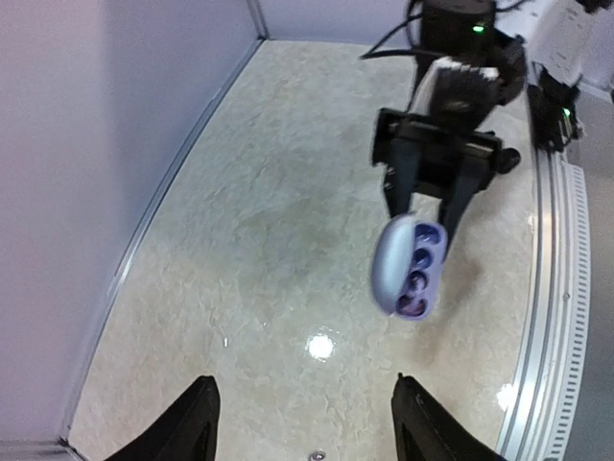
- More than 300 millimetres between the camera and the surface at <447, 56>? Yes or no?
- No
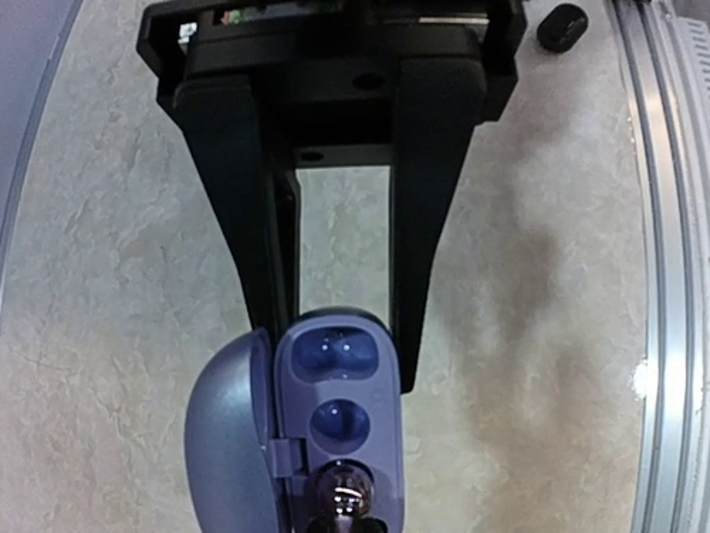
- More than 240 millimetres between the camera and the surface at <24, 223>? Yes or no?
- Yes
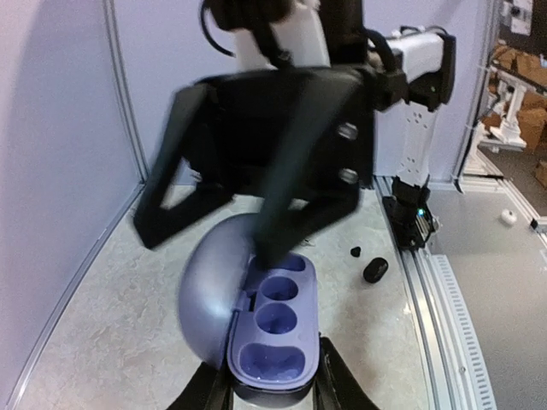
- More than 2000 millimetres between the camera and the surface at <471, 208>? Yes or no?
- No
